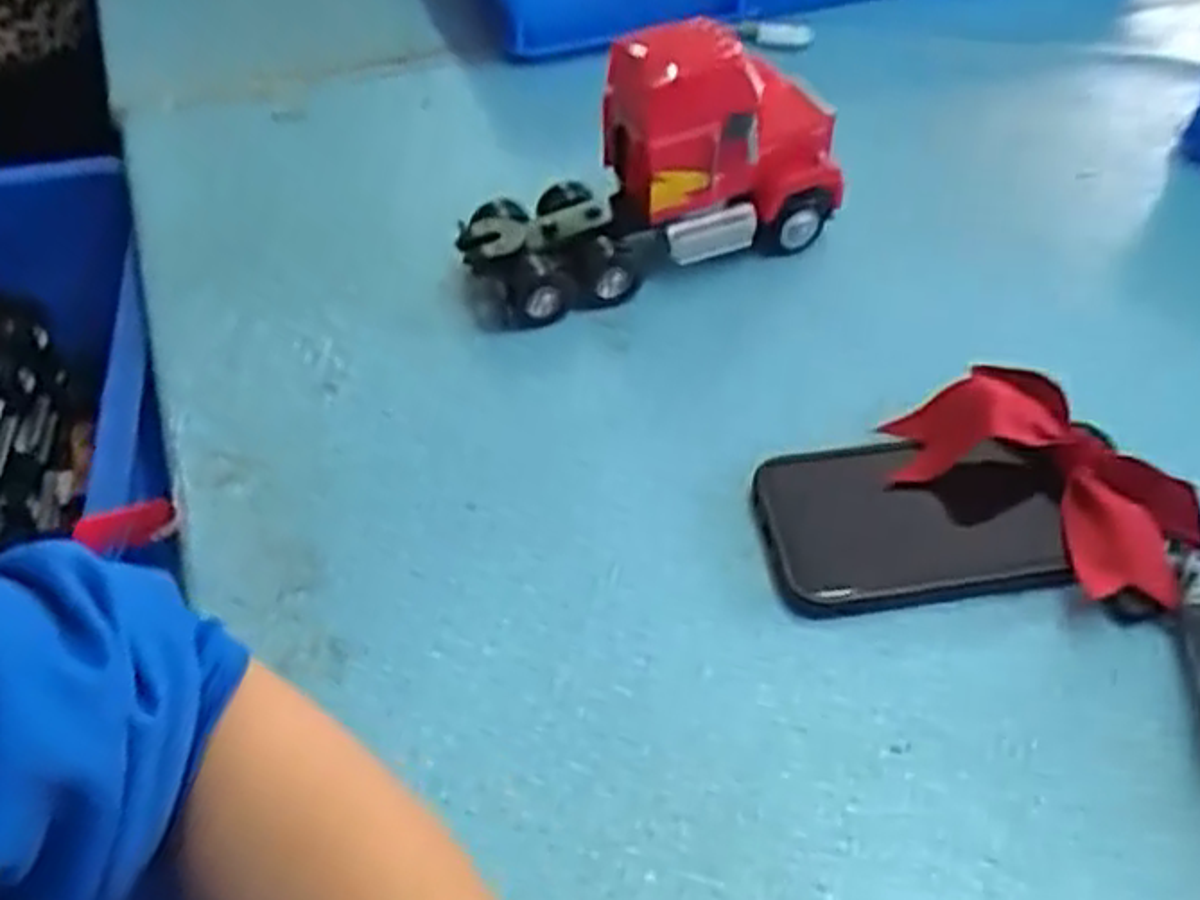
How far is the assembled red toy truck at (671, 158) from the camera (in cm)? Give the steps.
Edges: (458, 226), (834, 118)
Physical size: about 19.5 cm
Size in the image = sqrt((834 - 458)^2 + (226 - 118)^2) = 391 px
Focal length: about 1120 px
Distance from the camera = focal length * physical size / size in the image = 1120 * 19.5 / 391 = 55.9 cm
